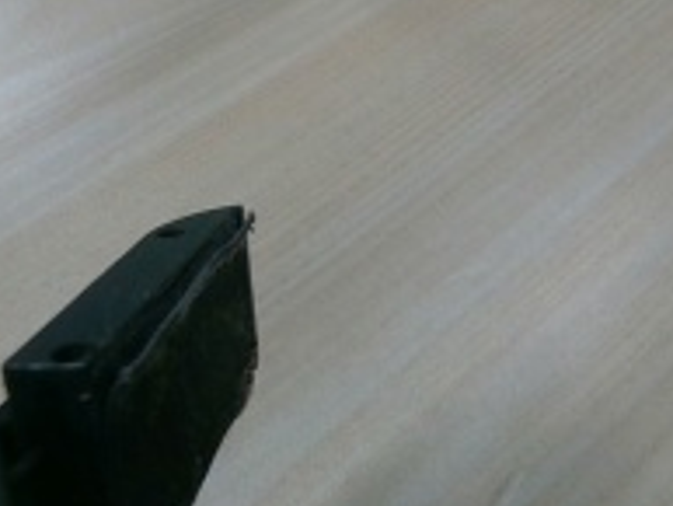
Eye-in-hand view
Q: How far is point (580,253) from where the picture was taken? Report lengths in cm.
A: Roughly 15.0 centimeters
Q: I want to know how far point (430,476) is from the camera. Report lengths in cm.
A: Roughly 13.2 centimeters
Q: Which is the more distant of point (245,36) and point (667,155)?
A: Point (245,36)
Q: Find the depth of point (671,329). Report lengths in cm.
A: Roughly 13.8 centimeters
Q: How much distance separates the camera from point (319,305)? Report lengths in cm.
A: Roughly 15.4 centimeters
Q: What's the depth to point (479,361)? Report lengths in cm.
A: Roughly 14.2 centimeters
Q: Measure point (671,329) to point (245,36), straight line. Report lengths in cm.
A: Roughly 12.9 centimeters
